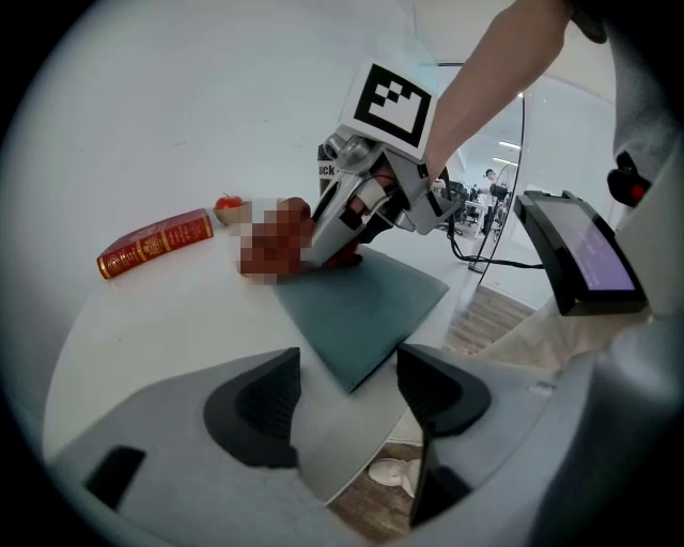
Give the range difference of the surface at (x=198, y=253) relative to the surface at (x=257, y=318). Round it. Don't use digits.
Four inches
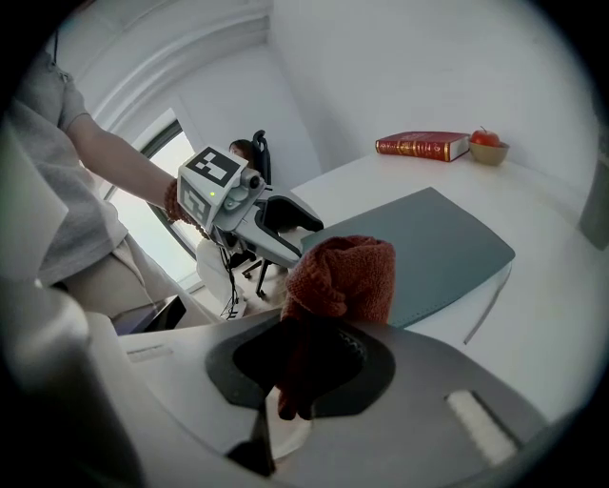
Give the range difference of the surface at (x=250, y=285) relative to the surface at (x=190, y=161). Round it. Don't use digits.
Forty-seven inches
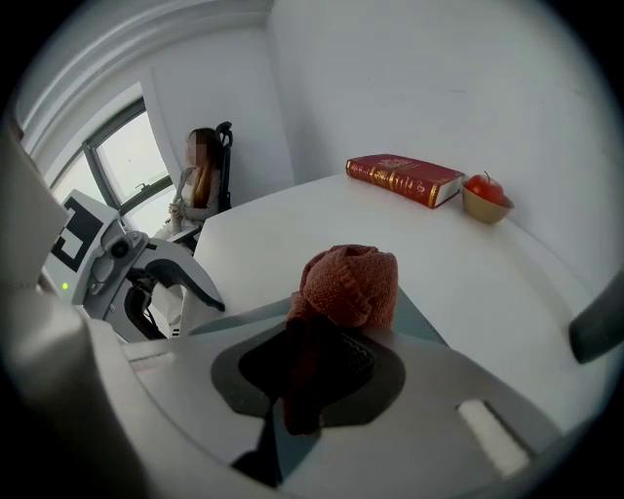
Give the range difference of the surface at (x=292, y=141) relative to the surface at (x=386, y=160). Round it. Don't use digits.
Twenty-six inches
